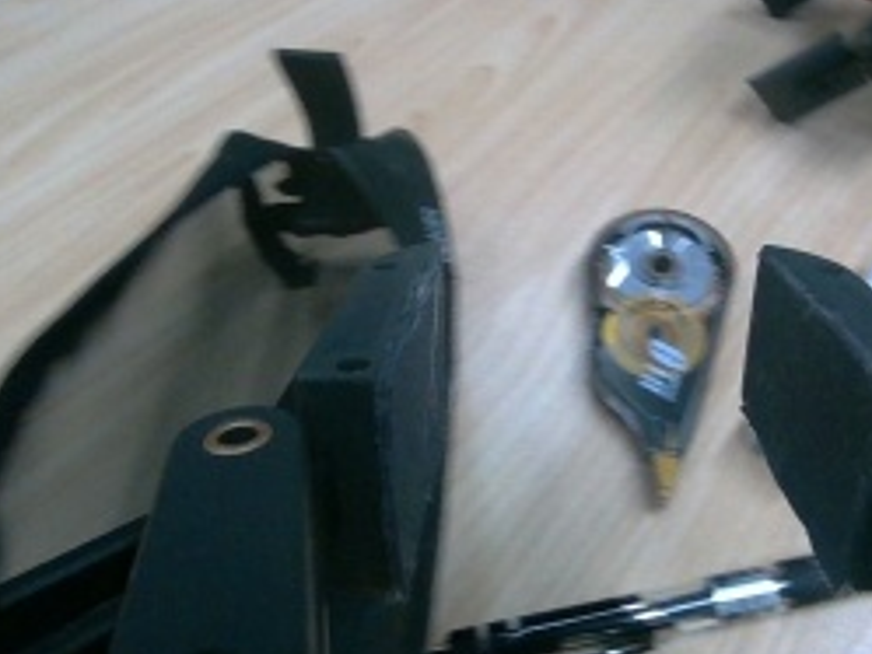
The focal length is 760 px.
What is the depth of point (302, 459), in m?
0.070
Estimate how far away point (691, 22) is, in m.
0.362
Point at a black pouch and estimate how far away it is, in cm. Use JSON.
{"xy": [316, 236], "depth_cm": 24.8}
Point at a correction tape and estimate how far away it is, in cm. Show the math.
Position in the image: (653, 330)
Endpoints: (593, 356), (709, 356)
Size in pixels = 709 − 593 = 116 px
Physical size ≈ 3.5 cm
Depth = focal length × physical size / size in pixels = 760 × 3.5 / 116 = 22.9 cm
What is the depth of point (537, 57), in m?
0.347
